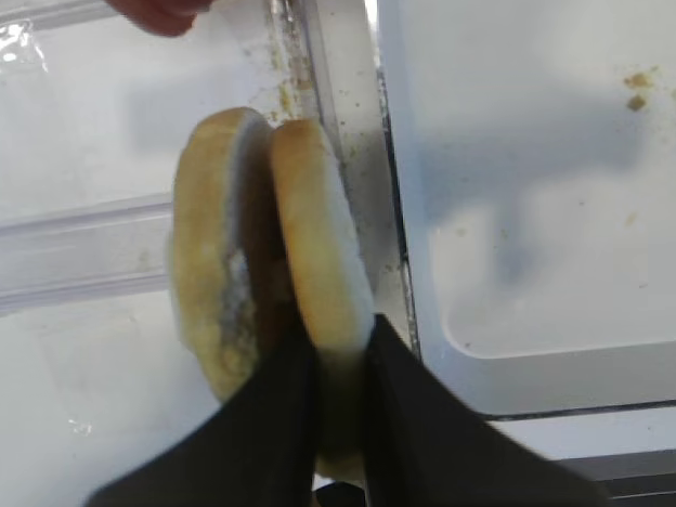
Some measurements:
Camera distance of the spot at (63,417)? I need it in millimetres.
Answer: Maybe 237 millimetres.
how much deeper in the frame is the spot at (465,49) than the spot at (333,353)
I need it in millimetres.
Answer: I'd say 72 millimetres.
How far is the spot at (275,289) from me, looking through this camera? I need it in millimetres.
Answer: Around 117 millimetres.
